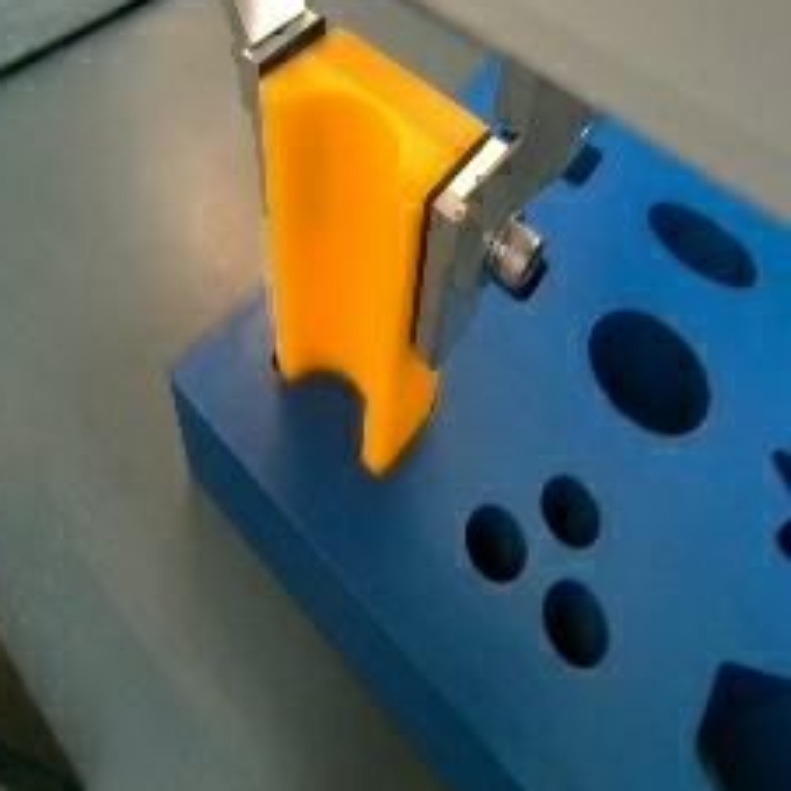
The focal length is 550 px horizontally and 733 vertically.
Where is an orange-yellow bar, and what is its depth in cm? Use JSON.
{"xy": [358, 145], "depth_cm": 13.0}
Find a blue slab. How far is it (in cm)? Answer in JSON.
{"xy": [687, 572], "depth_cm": 16.0}
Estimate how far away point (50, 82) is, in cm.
33.7
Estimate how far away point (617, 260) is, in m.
0.221
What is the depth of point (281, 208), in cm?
14.2
